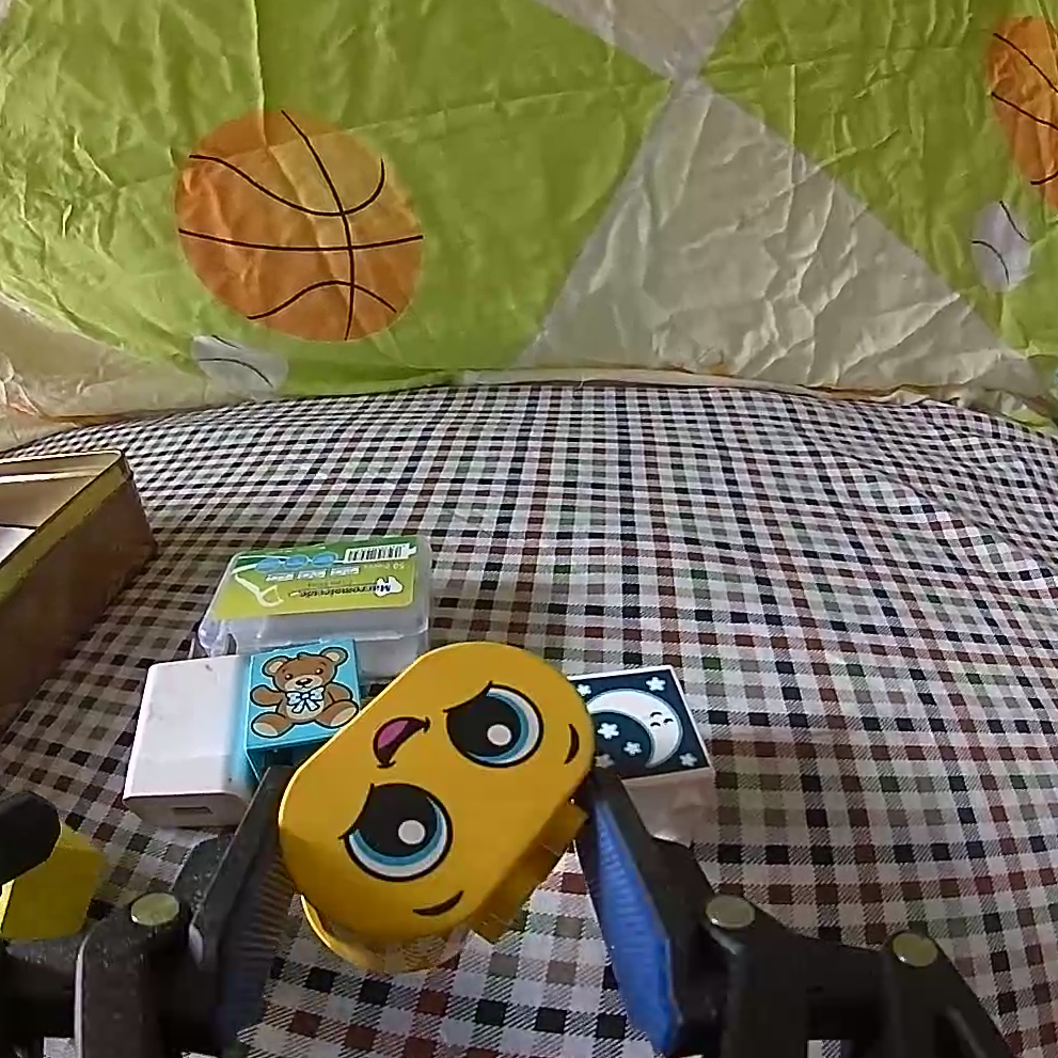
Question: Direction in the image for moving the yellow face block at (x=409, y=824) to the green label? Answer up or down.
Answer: up

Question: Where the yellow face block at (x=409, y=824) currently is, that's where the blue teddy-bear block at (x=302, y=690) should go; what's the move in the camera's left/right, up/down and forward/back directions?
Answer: 0.032 m right, 0.013 m down, 0.073 m back

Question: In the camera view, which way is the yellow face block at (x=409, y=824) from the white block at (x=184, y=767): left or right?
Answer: right

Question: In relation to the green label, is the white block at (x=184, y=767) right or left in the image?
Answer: left

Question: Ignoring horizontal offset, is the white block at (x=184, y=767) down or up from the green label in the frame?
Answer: down

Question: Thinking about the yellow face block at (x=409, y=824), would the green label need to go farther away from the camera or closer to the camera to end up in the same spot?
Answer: closer

